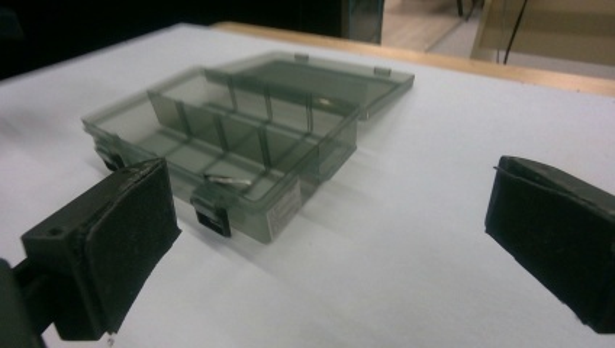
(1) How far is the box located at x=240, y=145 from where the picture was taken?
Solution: 264mm
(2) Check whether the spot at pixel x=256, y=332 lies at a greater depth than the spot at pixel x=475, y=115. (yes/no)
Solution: no
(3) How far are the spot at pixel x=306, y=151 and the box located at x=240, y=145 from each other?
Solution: 72mm
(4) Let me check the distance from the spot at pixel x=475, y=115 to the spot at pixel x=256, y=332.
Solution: 276mm
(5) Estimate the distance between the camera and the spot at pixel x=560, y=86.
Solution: 373mm
